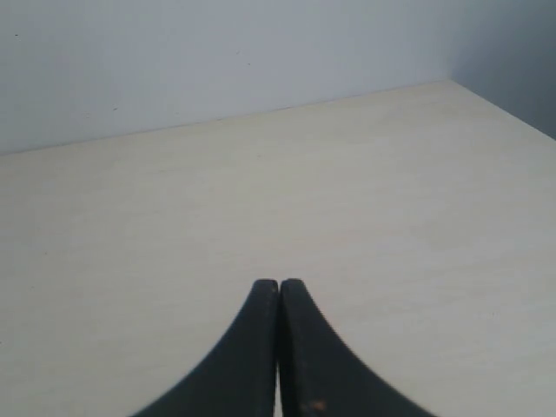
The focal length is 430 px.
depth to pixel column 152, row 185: 510 millimetres.
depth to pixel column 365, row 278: 356 millimetres.
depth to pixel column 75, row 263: 404 millimetres.
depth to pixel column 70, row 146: 619 millimetres.
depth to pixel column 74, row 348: 324 millimetres.
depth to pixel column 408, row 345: 300 millimetres.
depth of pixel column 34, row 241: 438 millimetres.
